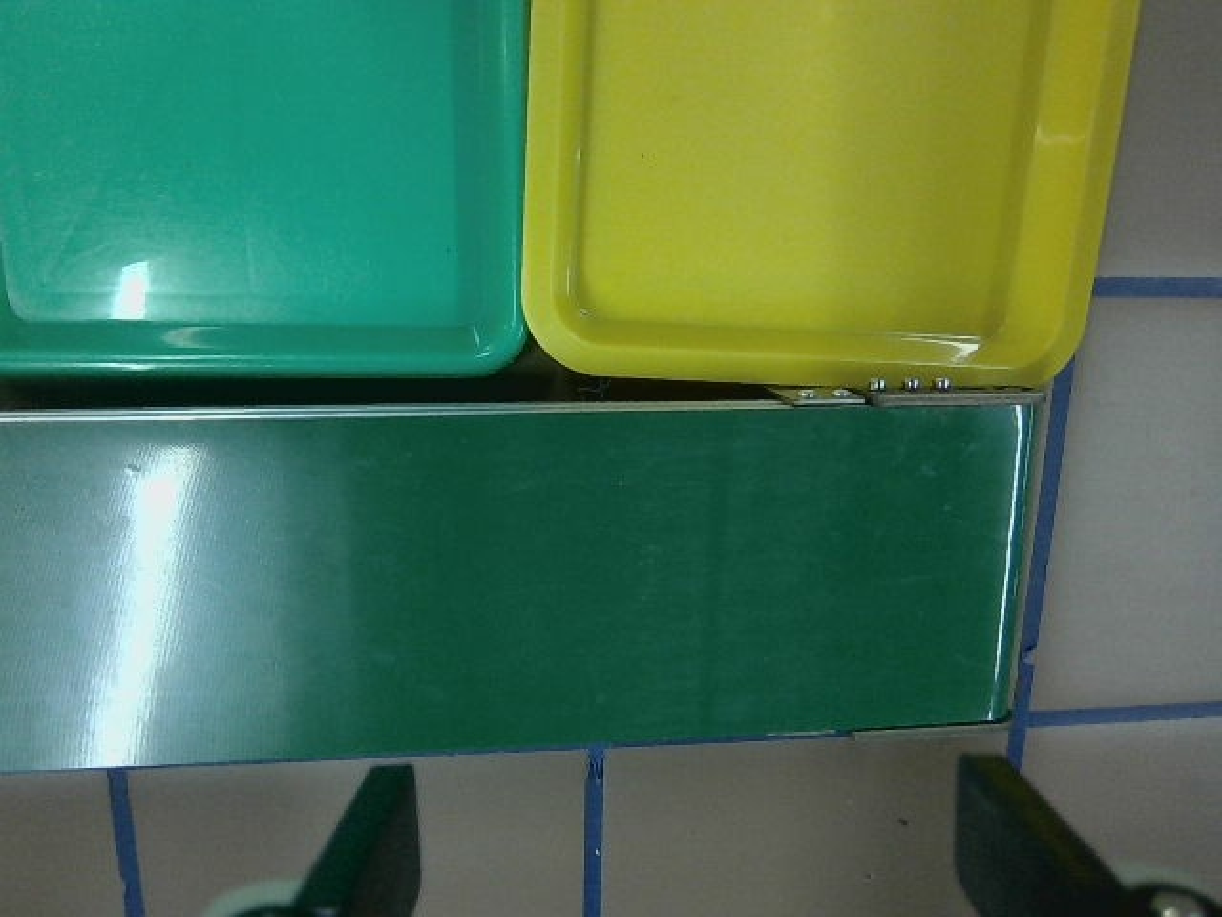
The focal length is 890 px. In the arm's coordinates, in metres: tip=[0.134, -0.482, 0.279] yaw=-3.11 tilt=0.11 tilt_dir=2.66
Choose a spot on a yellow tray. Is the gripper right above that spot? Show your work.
Yellow tray: pixel (795, 191)
Where the gripper would land: (593, 513)
Gap right in the picture ≈ 0.103 m
Gap up in the picture ≈ 0.136 m
Picture right, in the arm's axes = (cos(yaw), sin(yaw)) = (cos(-3.11), sin(-3.11)) = (-1.000, -0.032)
Picture up, in the arm's axes = (-sin(yaw), cos(yaw)) = (0.032, -1.000)
Move = gap right × picture right + gap up × picture up = 0.103 × (-1.000, -0.032) + 0.136 × (0.032, -1.000) = (-0.099, -0.139) m
New position = tip + move = (0.134, -0.482) + (-0.099, -0.139) = (0.035, -0.621) m
Length of the move = √((-0.099)² + (-0.139)²) = 0.171 m
Lined up (within 0.02 m)? 0.171 ≥ 0.02, so no
